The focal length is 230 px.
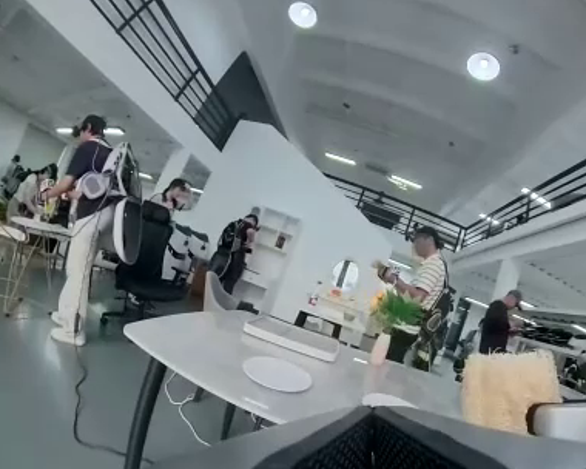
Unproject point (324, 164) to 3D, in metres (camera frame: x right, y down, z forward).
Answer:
(0.760, -1.839, 6.182)

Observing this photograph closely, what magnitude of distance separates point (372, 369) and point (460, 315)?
5.19 m

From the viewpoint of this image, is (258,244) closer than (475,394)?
No

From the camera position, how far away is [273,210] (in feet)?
13.92

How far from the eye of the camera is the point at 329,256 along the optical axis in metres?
3.94

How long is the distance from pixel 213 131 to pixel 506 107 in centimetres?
535.8

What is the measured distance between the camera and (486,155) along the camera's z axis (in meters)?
4.02

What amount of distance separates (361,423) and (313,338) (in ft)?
2.67

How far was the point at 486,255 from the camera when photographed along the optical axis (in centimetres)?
332.2

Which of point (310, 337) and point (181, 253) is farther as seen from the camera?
point (181, 253)

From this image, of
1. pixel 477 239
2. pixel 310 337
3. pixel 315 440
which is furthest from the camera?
pixel 477 239

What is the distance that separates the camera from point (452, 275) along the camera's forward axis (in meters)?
4.61

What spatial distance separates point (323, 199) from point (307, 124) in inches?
126.54

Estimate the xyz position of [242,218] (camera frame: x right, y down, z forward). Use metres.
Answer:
(-0.861, -0.285, 4.243)

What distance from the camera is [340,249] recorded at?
396.7cm

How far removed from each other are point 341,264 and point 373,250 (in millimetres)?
637

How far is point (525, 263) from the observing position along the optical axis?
8.766 ft

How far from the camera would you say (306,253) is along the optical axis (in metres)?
3.98

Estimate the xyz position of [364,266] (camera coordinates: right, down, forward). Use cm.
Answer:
(122.3, 52.5, 389.3)

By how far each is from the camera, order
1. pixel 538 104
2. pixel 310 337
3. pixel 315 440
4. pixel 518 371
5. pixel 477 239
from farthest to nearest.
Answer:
1. pixel 477 239
2. pixel 538 104
3. pixel 310 337
4. pixel 518 371
5. pixel 315 440

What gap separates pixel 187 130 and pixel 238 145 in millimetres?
1109

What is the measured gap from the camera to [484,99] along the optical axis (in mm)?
3269

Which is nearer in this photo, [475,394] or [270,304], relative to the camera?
[475,394]
